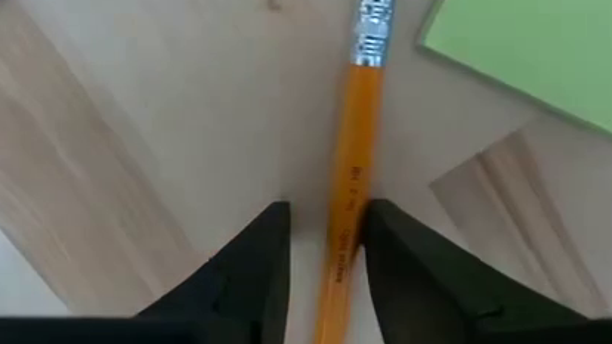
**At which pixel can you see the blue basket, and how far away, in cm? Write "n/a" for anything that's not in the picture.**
n/a

